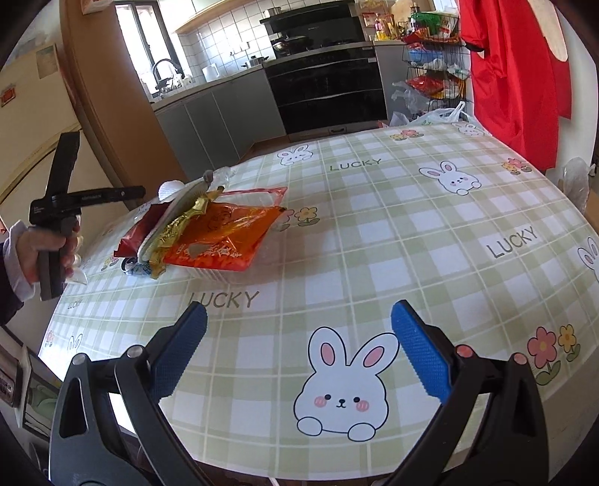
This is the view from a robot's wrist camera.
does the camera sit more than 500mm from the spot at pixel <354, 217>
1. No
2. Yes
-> 1
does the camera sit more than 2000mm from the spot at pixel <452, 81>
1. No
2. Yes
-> 1
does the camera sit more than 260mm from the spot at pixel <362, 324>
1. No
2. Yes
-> 1
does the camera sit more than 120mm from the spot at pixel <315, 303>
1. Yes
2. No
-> 1
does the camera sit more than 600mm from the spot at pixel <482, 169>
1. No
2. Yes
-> 1
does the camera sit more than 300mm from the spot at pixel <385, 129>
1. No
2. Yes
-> 2
